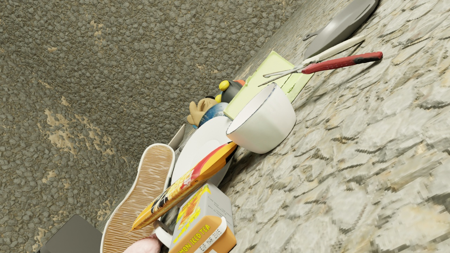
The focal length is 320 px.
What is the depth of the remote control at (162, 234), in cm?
54.0
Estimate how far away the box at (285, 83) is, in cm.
65.2
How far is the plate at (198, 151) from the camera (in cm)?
67.1
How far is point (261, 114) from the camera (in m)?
0.49
